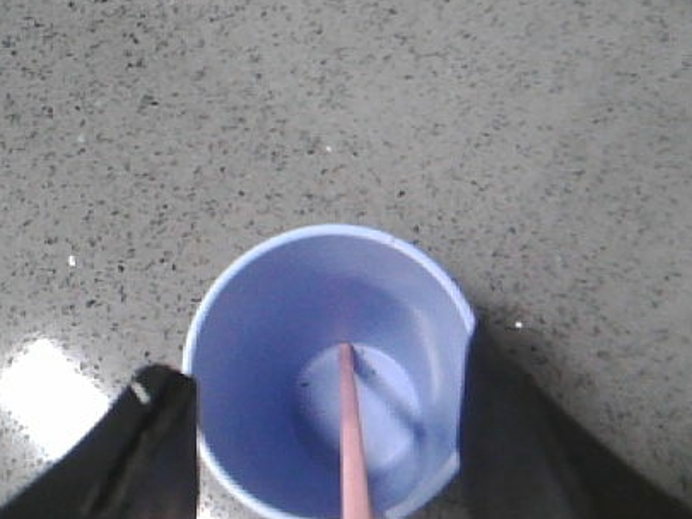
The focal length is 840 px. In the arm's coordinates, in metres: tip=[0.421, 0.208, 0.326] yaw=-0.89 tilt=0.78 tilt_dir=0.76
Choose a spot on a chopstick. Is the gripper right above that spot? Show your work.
Chopstick: pixel (351, 468)
Going straight down, the gripper lands at: (359, 481)
Offset right in the picture ≈ -0.003 m
Offset up in the picture ≈ 0.005 m
Picture right, in the arm's axes = (cos(yaw), sin(yaw)) = (cos(-0.89), sin(-0.89)) = (0.629, -0.777)
Picture up, in the arm's axes = (-sin(yaw), cos(yaw)) = (0.777, 0.629)
Move = offset right × picture right + offset up × picture up = -0.003 × (0.629, -0.777) + 0.005 × (0.777, 0.629) = (0.002, 0.005) m
Target = tip + move = (0.421, 0.208) + (0.002, 0.005) = (0.423, 0.213) m
Length of the move = √(0.002² + 0.005²) = 0.005 m
Lined up (within 0.02 m)? 0.005 < 0.02, so yes
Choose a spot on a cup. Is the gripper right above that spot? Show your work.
Cup: pixel (263, 417)
Going straight down, the gripper lands at: (359, 481)
Offset right in the picture ≈ -0.032 m
Offset up in the picture ≈ 0.025 m
Picture right, in the arm's axes = (cos(yaw), sin(yaw)) = (cos(-0.89), sin(-0.89)) = (0.629, -0.777)
Picture up, in the arm's axes = (-sin(yaw), cos(yaw)) = (0.777, 0.629)
Move = offset right × picture right + offset up × picture up = -0.032 × (0.629, -0.777) + 0.025 × (0.777, 0.629) = (-0.001, 0.041) m
Target = tip + move = (0.421, 0.208) + (-0.001, 0.041) = (0.420, 0.249) m
Length of the move = √((-0.001)² + 0.041²) = 0.041 m
Lined up (within 0.02 m)? 0.041 ≥ 0.02, so no
